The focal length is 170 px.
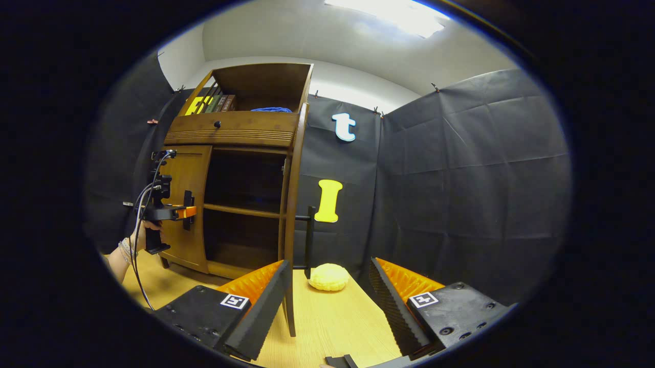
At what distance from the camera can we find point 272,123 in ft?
1.609

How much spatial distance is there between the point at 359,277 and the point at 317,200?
2.686 feet

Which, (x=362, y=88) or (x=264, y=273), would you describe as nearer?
(x=264, y=273)

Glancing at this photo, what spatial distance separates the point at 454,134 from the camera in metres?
0.627

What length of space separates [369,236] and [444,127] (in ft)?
3.271

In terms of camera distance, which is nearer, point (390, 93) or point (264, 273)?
point (264, 273)

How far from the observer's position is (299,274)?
765 mm

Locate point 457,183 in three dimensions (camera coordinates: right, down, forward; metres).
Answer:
(0.616, -0.023, 0.611)

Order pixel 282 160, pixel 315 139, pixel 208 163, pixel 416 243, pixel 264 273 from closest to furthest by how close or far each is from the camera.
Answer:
pixel 264 273 → pixel 208 163 → pixel 282 160 → pixel 416 243 → pixel 315 139

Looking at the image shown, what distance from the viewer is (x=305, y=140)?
1104 mm

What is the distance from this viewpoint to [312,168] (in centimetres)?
111.2

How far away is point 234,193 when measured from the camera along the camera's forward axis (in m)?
0.730

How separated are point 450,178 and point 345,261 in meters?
0.983

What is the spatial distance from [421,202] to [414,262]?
1.291 feet

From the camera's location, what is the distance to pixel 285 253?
0.203 m

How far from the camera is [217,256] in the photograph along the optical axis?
58.3 centimetres

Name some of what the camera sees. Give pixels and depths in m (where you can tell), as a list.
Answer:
- shoe cabinet (233, 130): 0.461 m
- counter (332, 327)

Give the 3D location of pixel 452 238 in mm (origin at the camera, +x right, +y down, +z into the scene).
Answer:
(585, 270, 578)
